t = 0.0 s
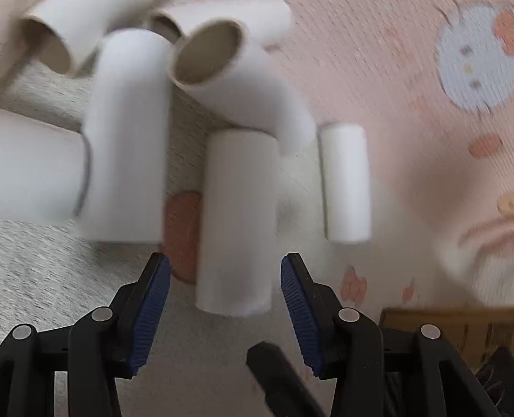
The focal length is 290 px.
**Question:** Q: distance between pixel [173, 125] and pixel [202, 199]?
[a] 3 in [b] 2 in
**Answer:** [b]

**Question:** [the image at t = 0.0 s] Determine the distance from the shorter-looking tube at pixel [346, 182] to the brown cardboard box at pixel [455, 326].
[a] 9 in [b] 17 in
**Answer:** [a]

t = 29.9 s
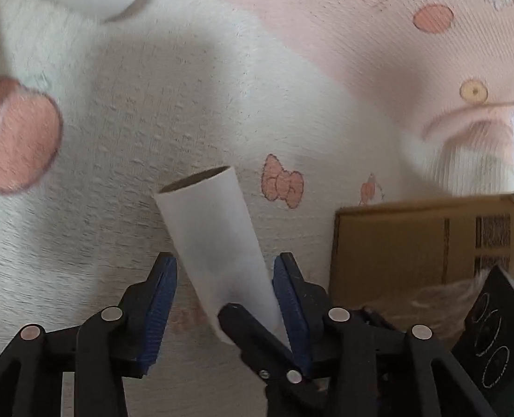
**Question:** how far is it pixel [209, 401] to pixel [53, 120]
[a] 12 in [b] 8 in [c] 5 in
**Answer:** [b]

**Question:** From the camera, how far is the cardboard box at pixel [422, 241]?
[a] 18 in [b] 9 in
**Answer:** [b]

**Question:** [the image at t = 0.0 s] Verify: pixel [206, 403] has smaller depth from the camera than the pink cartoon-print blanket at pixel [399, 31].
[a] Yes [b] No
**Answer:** [a]

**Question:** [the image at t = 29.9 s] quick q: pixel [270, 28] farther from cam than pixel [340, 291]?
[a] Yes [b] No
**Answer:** [b]

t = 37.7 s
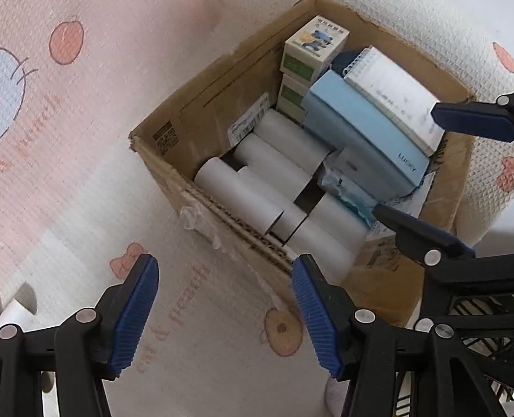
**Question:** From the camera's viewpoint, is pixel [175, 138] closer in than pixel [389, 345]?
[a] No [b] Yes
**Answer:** [a]

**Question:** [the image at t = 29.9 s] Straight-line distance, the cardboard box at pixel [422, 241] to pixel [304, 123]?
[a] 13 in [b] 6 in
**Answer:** [b]

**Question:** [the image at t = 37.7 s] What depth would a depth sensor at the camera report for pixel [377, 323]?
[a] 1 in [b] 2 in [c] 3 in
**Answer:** [c]

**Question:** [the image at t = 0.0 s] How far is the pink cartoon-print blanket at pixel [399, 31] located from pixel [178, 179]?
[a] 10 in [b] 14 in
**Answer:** [a]

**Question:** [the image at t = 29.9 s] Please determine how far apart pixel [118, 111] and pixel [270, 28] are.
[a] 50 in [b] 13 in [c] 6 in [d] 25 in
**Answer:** [c]

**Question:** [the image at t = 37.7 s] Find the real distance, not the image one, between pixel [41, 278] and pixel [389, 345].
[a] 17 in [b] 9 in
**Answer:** [a]

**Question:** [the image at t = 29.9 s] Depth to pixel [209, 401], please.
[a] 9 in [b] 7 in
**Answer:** [b]

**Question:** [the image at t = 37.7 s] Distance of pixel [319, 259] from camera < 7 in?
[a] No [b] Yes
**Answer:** [a]

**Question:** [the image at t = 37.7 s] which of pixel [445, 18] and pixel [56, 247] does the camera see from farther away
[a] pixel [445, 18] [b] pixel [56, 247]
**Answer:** [b]

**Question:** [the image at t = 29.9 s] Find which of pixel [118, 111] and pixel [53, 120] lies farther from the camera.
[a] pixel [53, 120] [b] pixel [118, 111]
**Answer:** [b]

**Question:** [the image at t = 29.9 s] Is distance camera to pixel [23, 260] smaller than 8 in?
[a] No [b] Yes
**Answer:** [b]

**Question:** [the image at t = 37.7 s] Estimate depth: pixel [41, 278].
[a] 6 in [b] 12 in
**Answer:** [b]

